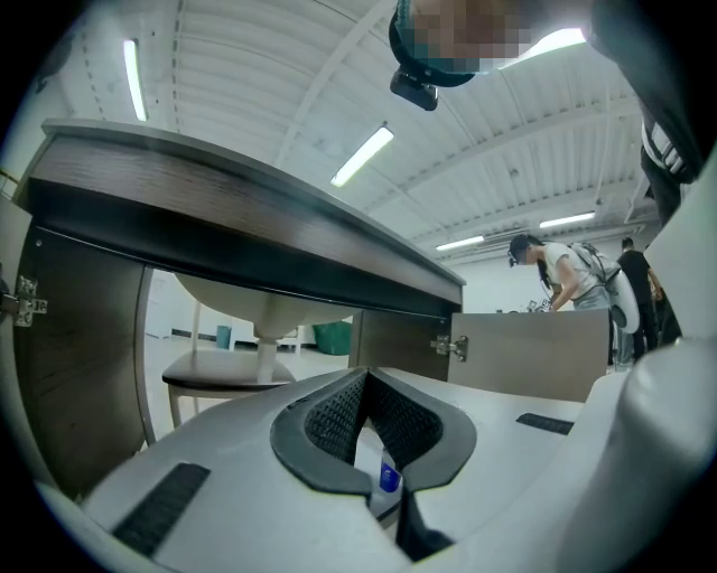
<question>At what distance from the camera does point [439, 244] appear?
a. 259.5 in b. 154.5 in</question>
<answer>b.</answer>
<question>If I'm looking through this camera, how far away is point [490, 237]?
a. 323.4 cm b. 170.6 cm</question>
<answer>a.</answer>
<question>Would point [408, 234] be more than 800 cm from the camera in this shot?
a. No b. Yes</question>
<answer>a.</answer>
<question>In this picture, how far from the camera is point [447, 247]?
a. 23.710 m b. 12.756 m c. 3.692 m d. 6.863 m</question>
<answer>c.</answer>
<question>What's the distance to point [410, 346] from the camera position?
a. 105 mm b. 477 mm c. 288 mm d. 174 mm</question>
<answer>b.</answer>
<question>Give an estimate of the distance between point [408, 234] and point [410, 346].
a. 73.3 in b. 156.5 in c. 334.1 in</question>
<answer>b.</answer>
